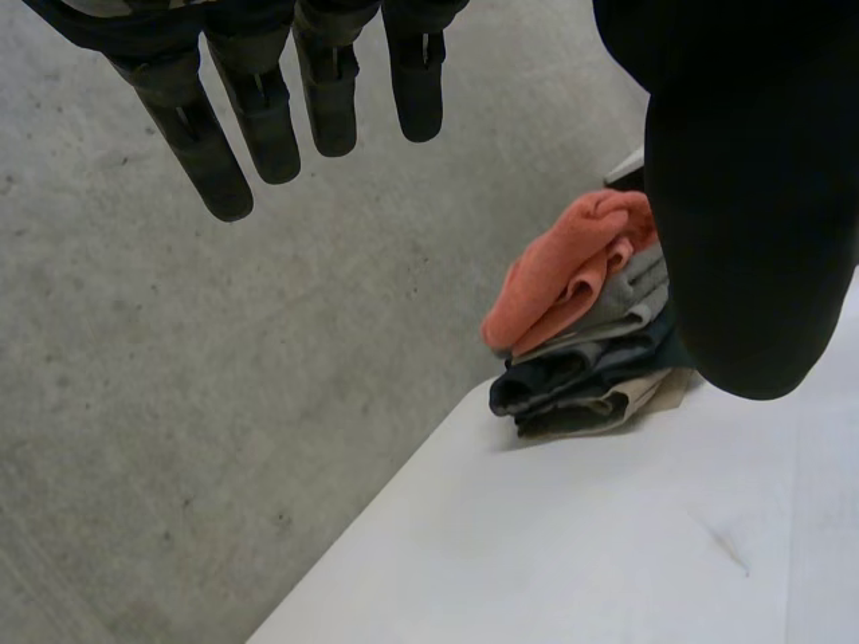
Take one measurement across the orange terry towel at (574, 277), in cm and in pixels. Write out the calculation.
Actual size ~ 8.8 cm
Endpoints: (536, 239), (595, 298)
Apparent size = sqrt((595 - 536)**2 + (298 - 239)**2) = 83 px
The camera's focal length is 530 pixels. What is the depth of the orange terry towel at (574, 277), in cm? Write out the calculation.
Distance = focal length * actual size / apparent size = 530 * 8.8 / 83 = 56.2 cm
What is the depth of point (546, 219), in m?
1.342
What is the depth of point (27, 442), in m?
0.520
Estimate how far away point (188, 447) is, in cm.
61.9
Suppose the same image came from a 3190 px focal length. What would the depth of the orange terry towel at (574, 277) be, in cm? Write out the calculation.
Distance = focal length * actual size / apparent size = 3190 * 8.8 / 83 = 338.2 cm
